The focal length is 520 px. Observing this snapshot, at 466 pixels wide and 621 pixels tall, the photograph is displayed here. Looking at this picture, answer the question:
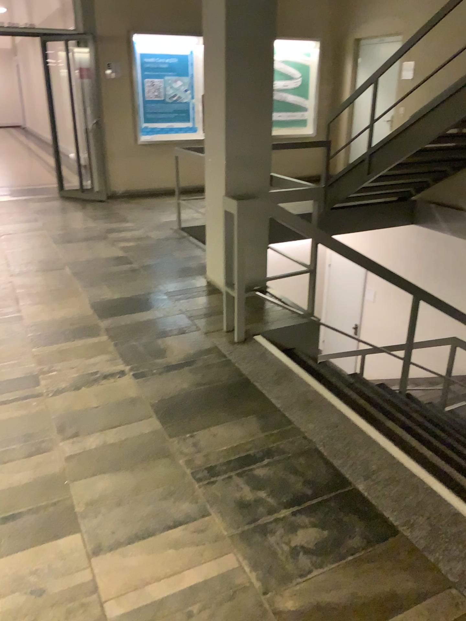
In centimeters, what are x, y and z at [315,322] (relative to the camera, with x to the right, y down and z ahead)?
(59, 13, 364)

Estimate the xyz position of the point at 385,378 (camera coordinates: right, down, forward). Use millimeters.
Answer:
(1270, 617, 4258)

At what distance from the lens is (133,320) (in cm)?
359

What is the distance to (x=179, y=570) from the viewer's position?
1.71 meters

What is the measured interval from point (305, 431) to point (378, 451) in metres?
0.34

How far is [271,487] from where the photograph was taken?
81.8 inches

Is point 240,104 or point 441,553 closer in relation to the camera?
point 441,553

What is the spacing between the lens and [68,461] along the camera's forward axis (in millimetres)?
2215

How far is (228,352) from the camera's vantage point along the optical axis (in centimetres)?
317

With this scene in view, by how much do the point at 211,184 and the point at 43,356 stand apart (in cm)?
167

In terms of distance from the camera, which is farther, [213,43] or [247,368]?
[213,43]

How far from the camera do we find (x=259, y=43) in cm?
339

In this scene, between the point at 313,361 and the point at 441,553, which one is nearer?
the point at 441,553

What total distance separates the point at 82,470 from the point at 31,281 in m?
2.53

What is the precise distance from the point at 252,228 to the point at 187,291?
1244mm

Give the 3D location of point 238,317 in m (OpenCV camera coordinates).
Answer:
(0.04, 0.09, 3.22)

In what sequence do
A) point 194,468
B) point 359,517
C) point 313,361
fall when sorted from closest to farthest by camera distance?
1. point 359,517
2. point 194,468
3. point 313,361

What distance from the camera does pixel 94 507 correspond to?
197 cm

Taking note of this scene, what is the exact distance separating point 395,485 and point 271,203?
5.80 feet

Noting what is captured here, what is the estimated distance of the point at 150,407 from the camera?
2.61 meters

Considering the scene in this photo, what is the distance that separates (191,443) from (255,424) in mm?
327

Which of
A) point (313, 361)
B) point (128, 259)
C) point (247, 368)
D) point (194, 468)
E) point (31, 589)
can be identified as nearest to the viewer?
point (31, 589)

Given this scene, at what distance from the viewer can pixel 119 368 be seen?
2969 millimetres
